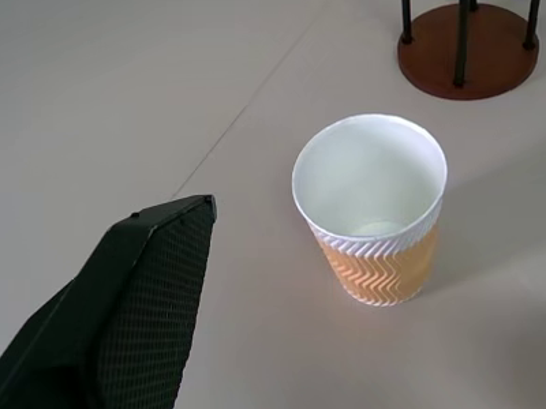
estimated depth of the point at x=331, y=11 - 447 millimetres
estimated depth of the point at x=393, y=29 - 413 millimetres
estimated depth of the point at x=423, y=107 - 364 millimetres
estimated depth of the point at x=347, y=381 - 279 millimetres
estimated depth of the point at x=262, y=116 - 401 millimetres
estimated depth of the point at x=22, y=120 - 467 millimetres
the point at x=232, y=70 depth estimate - 439 millimetres
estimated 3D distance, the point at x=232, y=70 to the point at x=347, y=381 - 266 millimetres
